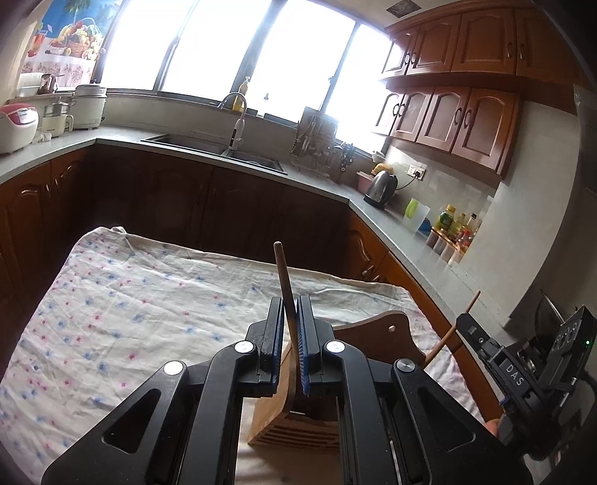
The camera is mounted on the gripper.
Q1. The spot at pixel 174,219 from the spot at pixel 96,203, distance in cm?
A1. 51.3 centimeters

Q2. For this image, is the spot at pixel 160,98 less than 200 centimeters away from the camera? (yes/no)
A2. Yes

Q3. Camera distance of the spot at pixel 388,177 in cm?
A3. 120.6 centimeters

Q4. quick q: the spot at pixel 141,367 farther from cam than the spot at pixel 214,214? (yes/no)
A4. No

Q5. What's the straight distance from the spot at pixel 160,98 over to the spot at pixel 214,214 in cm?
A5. 105.8 centimeters

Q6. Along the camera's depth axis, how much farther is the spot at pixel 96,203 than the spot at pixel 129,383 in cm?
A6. 77.5 centimeters

